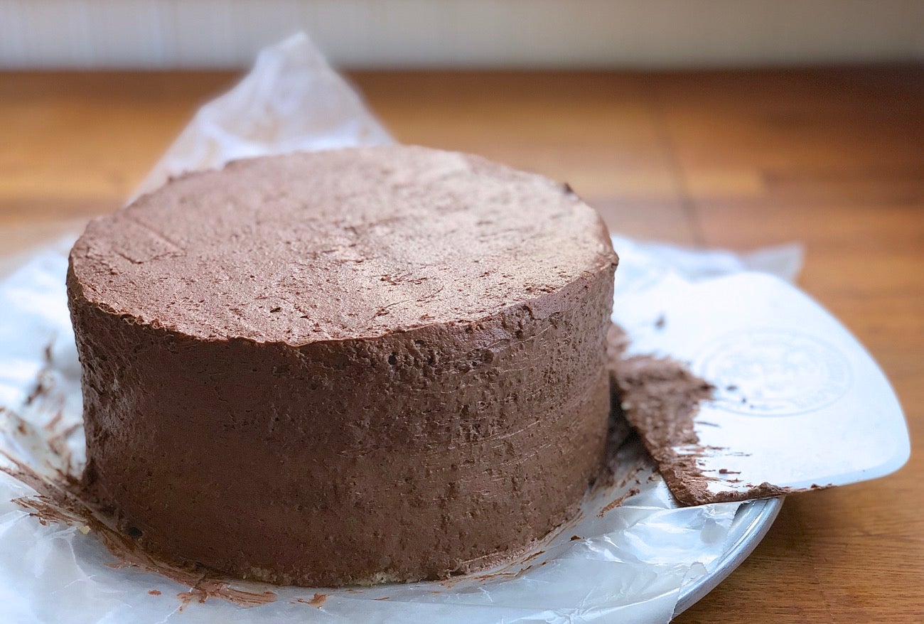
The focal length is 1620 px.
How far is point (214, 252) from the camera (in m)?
0.587
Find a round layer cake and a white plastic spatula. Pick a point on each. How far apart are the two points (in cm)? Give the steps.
Round layer cake: pixel (345, 365), depth ≈ 52.8 cm
White plastic spatula: pixel (772, 384), depth ≈ 63.0 cm
Offset across the image ≈ 15.9 cm
Depth offset = 63.0 - 52.8 = 10.2 cm
Distance = √(offset across the image² + depth offset²) = √(15.9² + 10.2²) = 18.9 cm
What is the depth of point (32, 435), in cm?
62.7
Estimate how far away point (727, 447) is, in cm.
59.2
